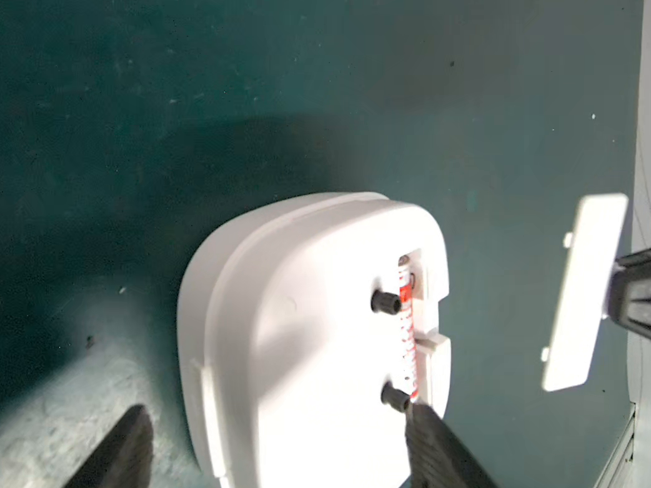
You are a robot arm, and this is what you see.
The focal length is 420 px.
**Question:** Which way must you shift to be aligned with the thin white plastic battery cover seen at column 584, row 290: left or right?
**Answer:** right

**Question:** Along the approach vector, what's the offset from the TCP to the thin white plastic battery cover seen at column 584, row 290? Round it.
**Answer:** 4 cm

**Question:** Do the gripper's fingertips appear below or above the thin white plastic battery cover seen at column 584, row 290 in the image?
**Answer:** below

